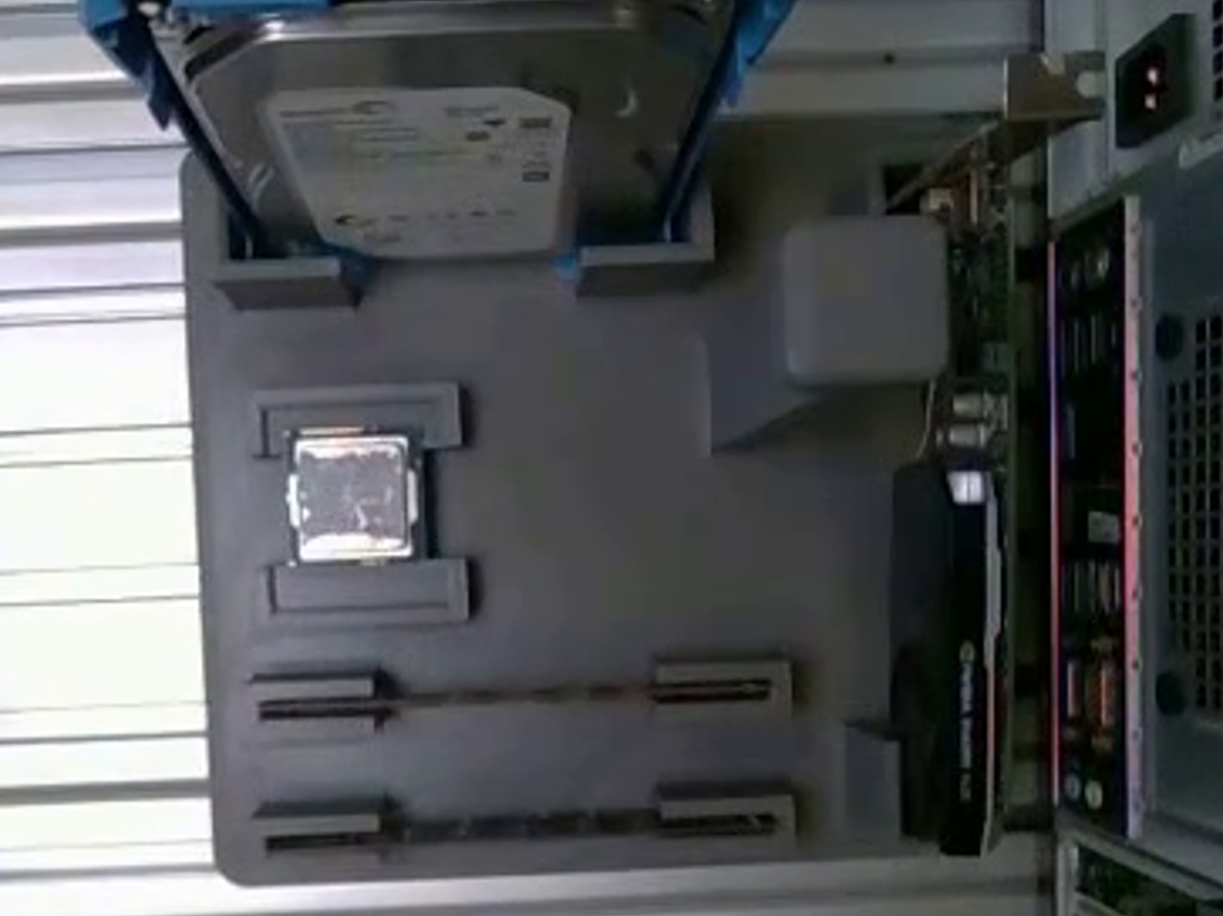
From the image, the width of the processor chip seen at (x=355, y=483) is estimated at 3.4 centimeters.
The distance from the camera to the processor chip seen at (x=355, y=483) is 35.6 centimeters.
